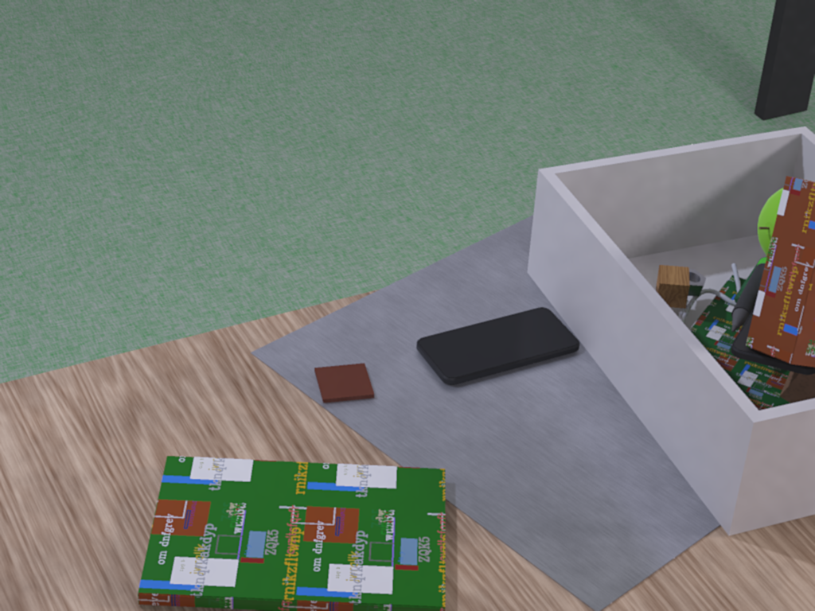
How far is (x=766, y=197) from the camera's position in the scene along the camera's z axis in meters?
1.677

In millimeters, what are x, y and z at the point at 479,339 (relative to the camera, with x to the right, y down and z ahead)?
(67, 32, 1521)

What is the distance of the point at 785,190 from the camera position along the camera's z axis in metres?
1.354

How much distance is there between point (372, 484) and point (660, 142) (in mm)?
2365

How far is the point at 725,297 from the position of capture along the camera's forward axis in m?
1.579

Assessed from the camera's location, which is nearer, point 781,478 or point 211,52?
point 781,478

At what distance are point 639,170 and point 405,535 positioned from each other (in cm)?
49.0

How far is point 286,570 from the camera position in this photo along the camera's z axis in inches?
49.51

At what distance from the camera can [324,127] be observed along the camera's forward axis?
140.29 inches

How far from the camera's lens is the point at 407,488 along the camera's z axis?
52.79 inches

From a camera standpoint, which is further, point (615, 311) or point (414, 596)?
point (615, 311)

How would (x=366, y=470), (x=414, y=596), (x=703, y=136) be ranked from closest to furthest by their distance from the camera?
(x=414, y=596), (x=366, y=470), (x=703, y=136)

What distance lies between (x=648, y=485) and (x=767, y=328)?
16.6 cm

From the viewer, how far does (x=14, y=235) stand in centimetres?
316.1

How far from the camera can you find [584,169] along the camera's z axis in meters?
1.567

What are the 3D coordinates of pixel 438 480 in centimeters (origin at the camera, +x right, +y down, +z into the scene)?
(2.6, 14.5, 135.2)

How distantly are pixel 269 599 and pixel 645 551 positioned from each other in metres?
0.308

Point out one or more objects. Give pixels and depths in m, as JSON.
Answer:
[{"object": "cube", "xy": [673, 285], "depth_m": 1.537}, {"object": "tile", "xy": [344, 383], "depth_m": 1.464}]
